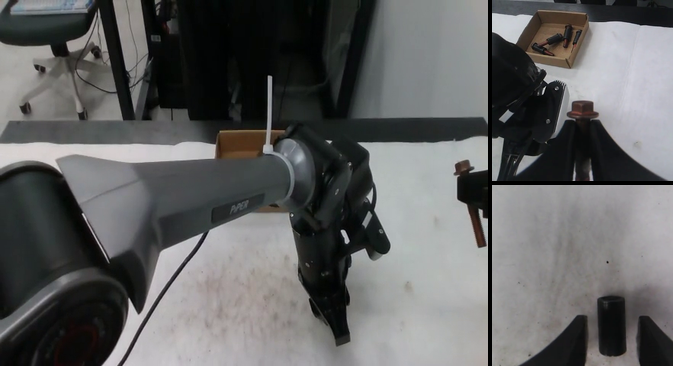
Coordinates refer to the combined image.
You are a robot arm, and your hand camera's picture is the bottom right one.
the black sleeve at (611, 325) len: 0.04 m
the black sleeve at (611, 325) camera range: 0.12 m
